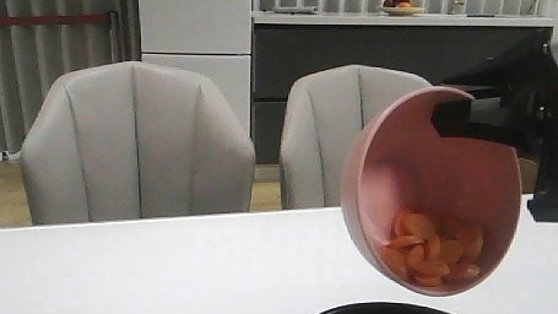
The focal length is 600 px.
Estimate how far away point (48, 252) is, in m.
0.79
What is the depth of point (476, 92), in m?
0.38
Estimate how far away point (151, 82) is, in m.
1.35
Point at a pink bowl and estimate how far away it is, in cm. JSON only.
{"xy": [401, 166], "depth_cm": 41.8}
